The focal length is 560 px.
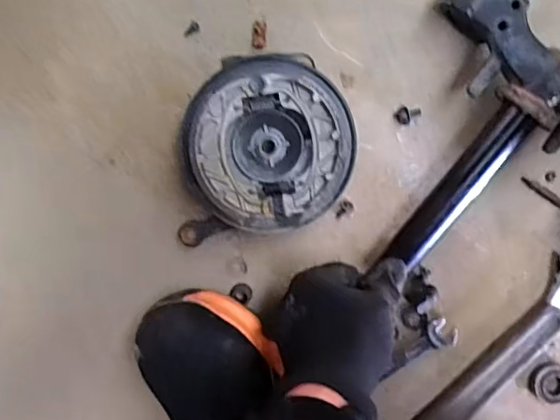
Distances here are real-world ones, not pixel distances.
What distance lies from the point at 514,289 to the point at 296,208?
208 mm

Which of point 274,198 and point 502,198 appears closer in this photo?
point 274,198

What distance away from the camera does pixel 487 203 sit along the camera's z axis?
0.45 m

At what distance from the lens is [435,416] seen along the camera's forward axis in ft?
1.53

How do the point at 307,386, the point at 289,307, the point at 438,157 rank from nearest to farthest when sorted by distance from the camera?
the point at 307,386 < the point at 289,307 < the point at 438,157

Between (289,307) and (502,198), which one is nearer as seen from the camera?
(289,307)

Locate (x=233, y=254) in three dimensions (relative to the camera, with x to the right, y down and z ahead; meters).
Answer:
(-0.038, 0.036, 0.459)

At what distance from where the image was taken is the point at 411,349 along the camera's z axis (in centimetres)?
46.8

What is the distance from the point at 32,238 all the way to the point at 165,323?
0.484 feet

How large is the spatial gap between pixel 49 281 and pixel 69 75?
169 millimetres

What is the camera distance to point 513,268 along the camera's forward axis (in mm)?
463

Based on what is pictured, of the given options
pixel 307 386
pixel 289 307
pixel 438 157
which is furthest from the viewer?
pixel 438 157

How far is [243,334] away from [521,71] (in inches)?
10.57

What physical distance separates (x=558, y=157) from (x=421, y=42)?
14.3 centimetres

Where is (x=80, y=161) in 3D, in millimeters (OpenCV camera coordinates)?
(-159, -38, 446)

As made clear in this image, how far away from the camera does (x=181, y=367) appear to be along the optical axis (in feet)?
1.30

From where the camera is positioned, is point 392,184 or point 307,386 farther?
point 392,184

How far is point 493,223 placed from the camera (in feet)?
1.49

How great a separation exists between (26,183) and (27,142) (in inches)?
1.30

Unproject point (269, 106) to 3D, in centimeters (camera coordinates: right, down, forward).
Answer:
(-0.8, -7.4, 40.2)

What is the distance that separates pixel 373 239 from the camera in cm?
45.1

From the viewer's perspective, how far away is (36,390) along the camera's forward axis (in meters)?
0.48

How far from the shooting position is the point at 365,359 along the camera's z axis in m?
0.33
